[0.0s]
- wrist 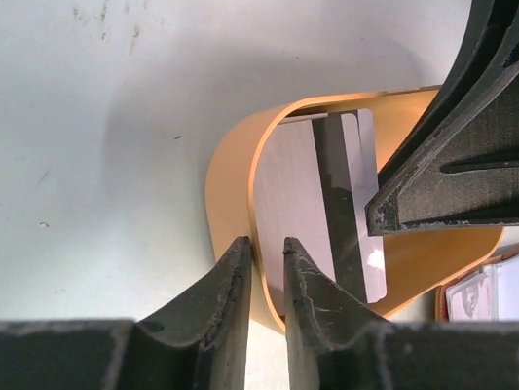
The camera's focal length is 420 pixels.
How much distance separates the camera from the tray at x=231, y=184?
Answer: 15.6 cm
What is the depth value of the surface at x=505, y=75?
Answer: 14.3 cm
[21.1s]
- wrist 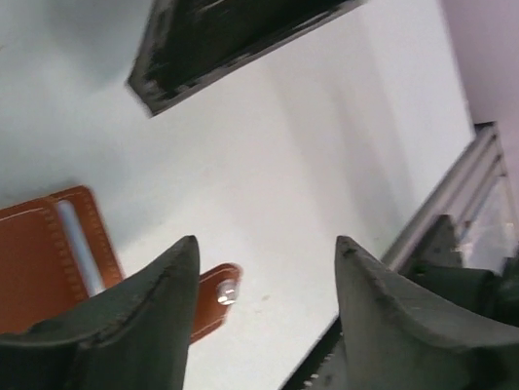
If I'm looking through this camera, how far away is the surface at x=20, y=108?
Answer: 17.1 cm
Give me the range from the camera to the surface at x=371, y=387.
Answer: 9.7 cm
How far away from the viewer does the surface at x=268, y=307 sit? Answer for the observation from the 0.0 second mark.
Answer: 14.8 cm
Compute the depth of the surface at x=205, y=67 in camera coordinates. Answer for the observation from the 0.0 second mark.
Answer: 18.3 cm
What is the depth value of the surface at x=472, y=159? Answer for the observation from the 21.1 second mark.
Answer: 49.5 cm
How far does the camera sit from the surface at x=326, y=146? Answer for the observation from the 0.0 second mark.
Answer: 17.5 cm
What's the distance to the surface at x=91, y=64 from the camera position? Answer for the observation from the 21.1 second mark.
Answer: 19.1 cm
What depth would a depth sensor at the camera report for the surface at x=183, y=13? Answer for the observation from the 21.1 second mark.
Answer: 13.7 cm
